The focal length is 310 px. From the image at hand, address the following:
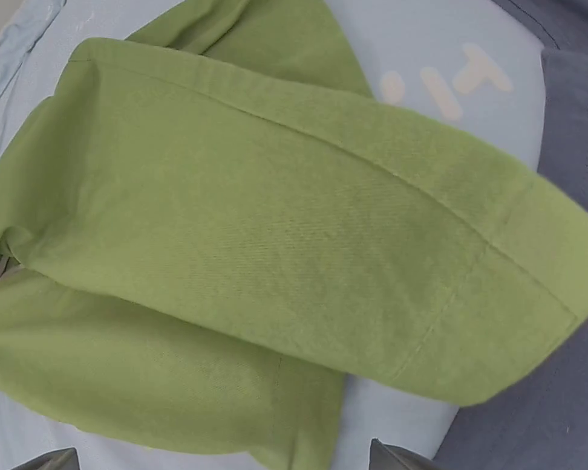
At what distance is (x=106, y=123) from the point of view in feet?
0.545

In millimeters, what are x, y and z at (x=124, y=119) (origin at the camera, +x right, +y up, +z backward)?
(-91, 69, -159)

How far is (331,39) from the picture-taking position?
0.137 metres

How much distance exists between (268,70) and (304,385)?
139 mm

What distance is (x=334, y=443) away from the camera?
96mm

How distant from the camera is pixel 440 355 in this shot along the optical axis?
8.7 centimetres

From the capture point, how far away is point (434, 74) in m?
0.117

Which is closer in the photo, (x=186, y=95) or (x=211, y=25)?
(x=186, y=95)

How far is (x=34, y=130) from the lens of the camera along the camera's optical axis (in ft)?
0.526

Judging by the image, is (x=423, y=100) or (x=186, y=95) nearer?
(x=423, y=100)

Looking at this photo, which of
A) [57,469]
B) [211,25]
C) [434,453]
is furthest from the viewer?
[211,25]

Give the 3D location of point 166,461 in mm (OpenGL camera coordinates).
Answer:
(-61, -116, -124)

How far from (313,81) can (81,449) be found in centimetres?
27.0

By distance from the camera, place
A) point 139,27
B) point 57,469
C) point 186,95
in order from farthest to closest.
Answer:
1. point 139,27
2. point 186,95
3. point 57,469

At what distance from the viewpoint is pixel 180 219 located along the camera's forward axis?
0.418 feet

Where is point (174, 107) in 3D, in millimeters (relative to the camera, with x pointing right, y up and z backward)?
(-54, 64, -142)

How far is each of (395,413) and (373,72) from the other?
129mm

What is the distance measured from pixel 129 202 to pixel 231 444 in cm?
12.6

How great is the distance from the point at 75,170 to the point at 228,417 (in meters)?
0.179

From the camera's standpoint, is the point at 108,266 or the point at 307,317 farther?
the point at 108,266

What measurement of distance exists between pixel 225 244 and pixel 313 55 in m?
0.096

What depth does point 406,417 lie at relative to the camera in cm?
9.3

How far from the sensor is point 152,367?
116 mm
